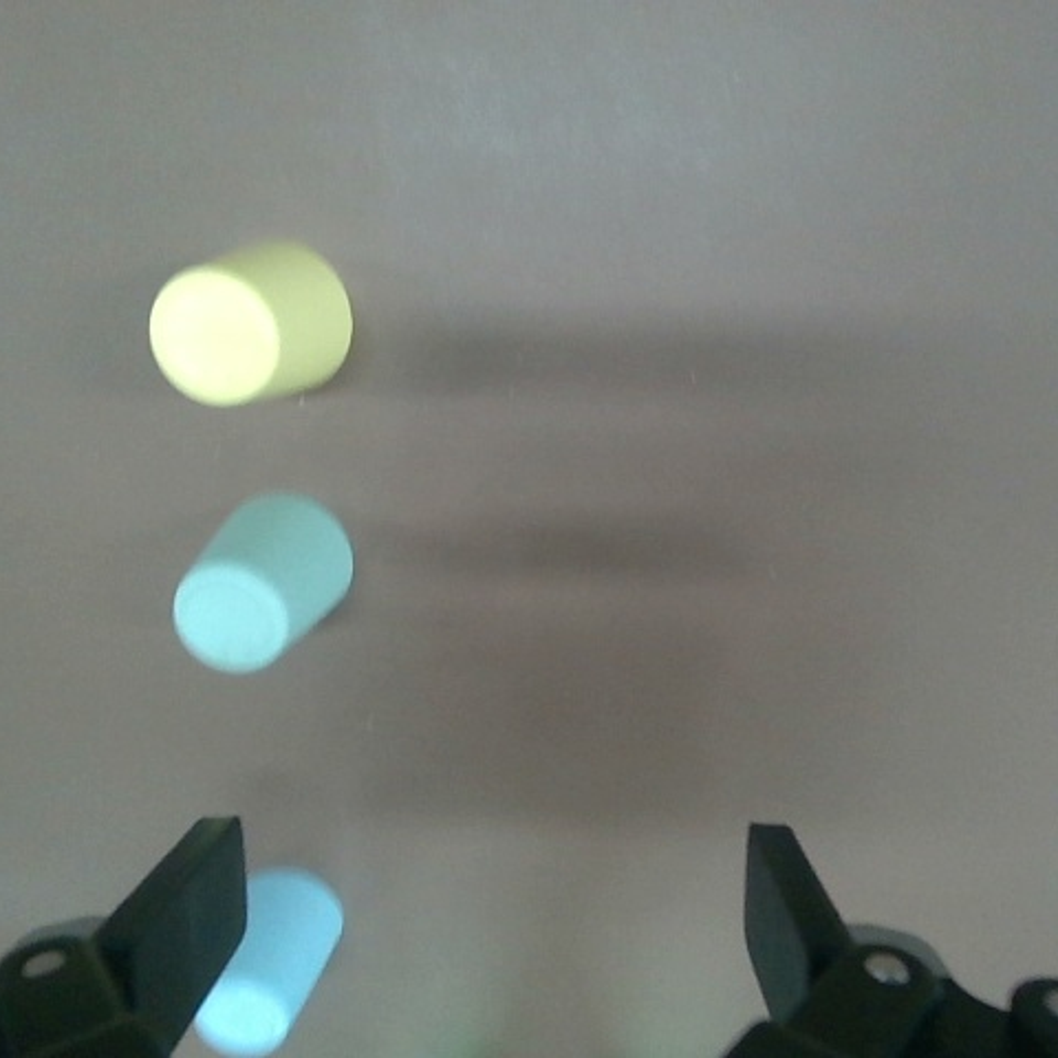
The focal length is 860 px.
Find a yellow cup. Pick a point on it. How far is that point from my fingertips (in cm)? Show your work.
Where the fingertips would meet: at (504, 843), depth: about 16.4 cm
Yellow cup: at (254, 325), depth: about 35.7 cm
Ahead = object depth - fingertip depth = 35.7 - 16.4 = 19.3 cm
Right of the fingertips: about -11.8 cm
Down from the fingertips: about -14.7 cm
Straight-line distance = sqrt(ahead^2 + right^2 + down^2) = sqrt(19.3^2 + (-11.8)^2 + (-14.7)^2) = 27.0 cm
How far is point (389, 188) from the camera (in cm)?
41.4
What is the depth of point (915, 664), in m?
0.487
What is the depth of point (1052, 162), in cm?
39.5
